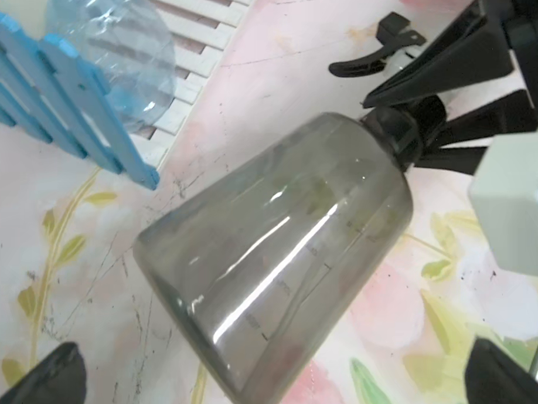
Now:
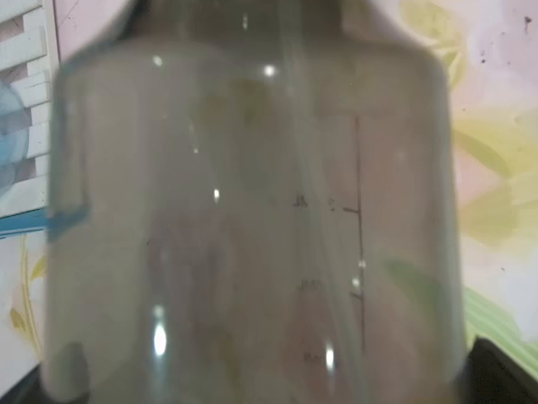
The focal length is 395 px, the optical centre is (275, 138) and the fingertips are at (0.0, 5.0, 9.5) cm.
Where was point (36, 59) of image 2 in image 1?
[199, 75]
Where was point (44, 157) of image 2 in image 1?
[168, 134]
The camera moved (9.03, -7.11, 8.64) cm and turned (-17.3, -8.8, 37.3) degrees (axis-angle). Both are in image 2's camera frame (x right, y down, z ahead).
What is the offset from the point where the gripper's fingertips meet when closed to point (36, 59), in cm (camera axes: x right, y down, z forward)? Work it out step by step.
Same point in image 1: (199, 75)
Lens distortion: small
With the camera's turn undone = (199, 75) rotated by (17.3, 8.8, -37.3) degrees = (191, 0)
Disparity in x = 191 - 36 = 155 px
Pixels from centre = 191 - 275 = -84 px
Depth = (focal length * move right - pixels from centre * move ahead) / disparity = (395 * 9.03 - (-84) * 8.64) / 155 = (3566.85 - (-725.76)) / 155 = 4292.61 / 155 = 27.7 cm
Right of the camera ≈ -16.7 cm
Down from the camera ≈ -5.2 cm
Offset = (right, down, depth) - fingertips = (-16.7, -5.2, 27.7) - (0.0, 5.0, 9.5) = (-16.7, -10.2, 18.2) cm
Between the fingers? no
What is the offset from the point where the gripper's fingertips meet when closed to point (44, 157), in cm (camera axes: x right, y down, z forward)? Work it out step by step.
Same point in image 1: (168, 134)
Lens distortion: small
With the camera's turn undone = (168, 134) rotated by (17.3, 8.8, -37.3) degrees = (207, 69)
Disparity in x = 207 - 44 = 163 px
Pixels from centre = 207 - 275 = -68 px
Depth = (focal length * move right - pixels from centre * move ahead) / disparity = (395 * 9.03 - (-68) * 8.64) / 163 = (3566.85 - (-587.52)) / 163 = 4154.37 / 163 = 25.5 cm
Right of the camera = (x - centre x) * depth / focal length = (44 - 275) * 25.5 / 395 = -14.9 cm
Down from the camera = (y - centre y) * depth / focal length = (157 - 138) * 25.5 / 395 = 1.2 cm
Offset = (right, down, depth) - fingertips = (-14.9, 1.2, 25.5) - (0.0, 5.0, 9.5) = (-14.9, -3.8, 16.0) cm
Between the fingers? no
